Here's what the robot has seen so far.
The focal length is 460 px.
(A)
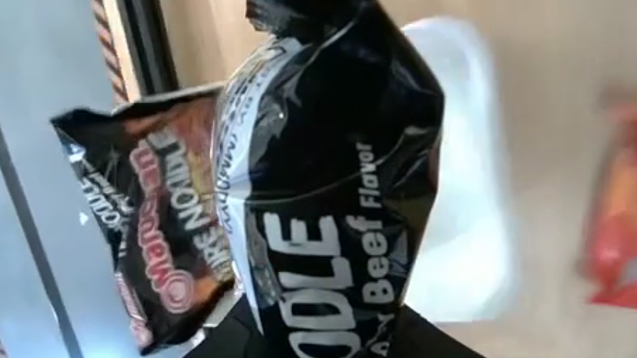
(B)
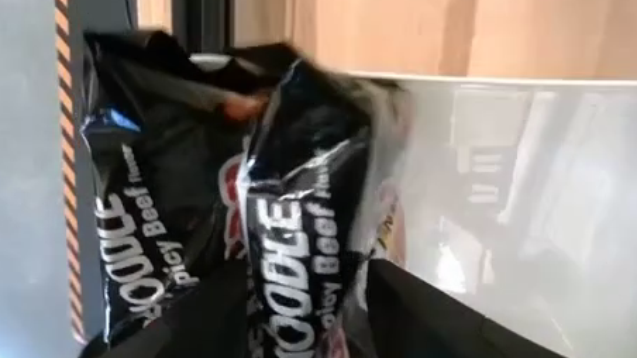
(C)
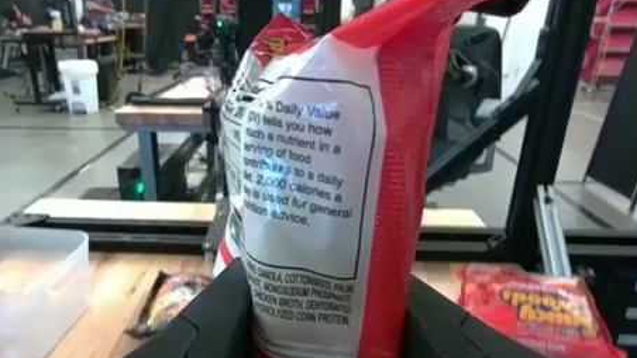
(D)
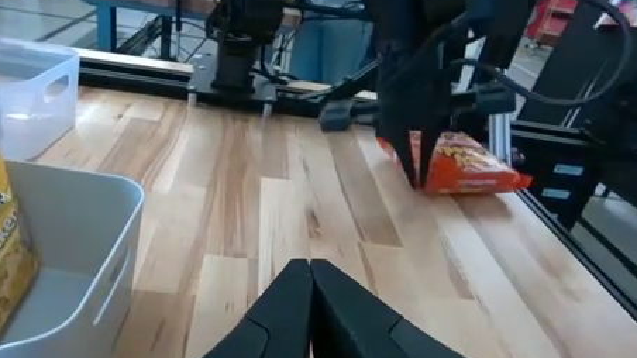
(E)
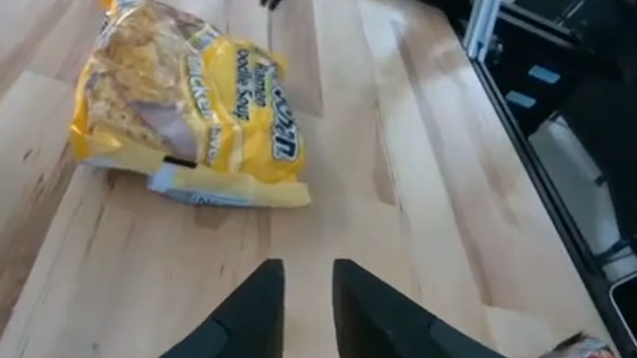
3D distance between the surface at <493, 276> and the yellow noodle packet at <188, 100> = 20.2 centimeters
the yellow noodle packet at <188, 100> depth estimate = 20.0 centimeters
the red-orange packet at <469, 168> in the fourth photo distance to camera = 53.9 centimeters
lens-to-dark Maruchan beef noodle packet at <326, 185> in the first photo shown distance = 6.1 centimeters
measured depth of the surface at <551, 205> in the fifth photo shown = 36.7 centimeters
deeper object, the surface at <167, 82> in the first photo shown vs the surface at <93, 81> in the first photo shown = The surface at <93, 81> in the first photo shown
